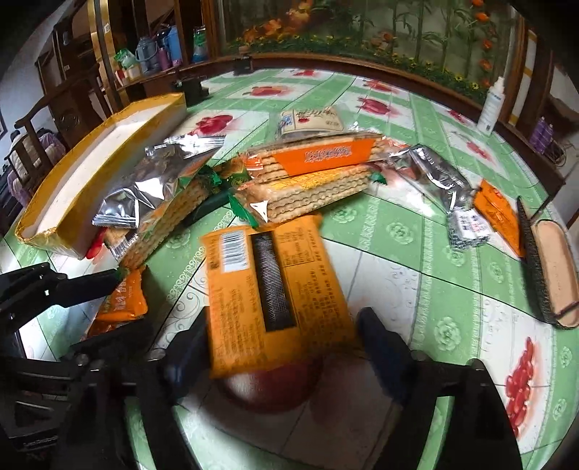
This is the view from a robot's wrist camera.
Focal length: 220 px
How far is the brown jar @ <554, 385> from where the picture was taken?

I can't answer that: there isn't a brown jar in the photo.

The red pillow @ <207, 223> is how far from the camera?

I don't see the red pillow anywhere in the frame.

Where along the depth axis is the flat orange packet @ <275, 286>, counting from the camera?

111 millimeters.

